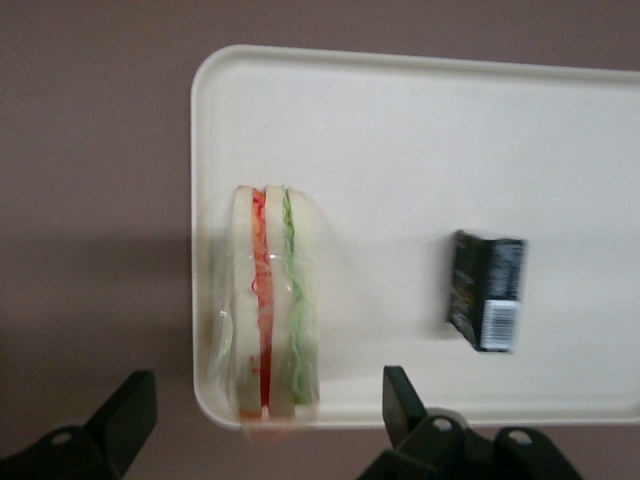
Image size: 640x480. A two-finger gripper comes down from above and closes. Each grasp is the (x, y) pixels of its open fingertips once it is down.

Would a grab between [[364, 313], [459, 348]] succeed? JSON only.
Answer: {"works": false, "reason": "slips"}

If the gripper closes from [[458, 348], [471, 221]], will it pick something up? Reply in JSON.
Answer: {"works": true}

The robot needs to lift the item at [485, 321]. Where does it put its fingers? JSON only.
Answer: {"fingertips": [[432, 264], [521, 311]]}

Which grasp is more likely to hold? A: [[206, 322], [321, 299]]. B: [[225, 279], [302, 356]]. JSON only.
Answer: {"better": "A", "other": "finger_hits_object"}

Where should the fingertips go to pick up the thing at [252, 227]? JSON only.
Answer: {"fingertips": [[208, 299], [324, 296]]}

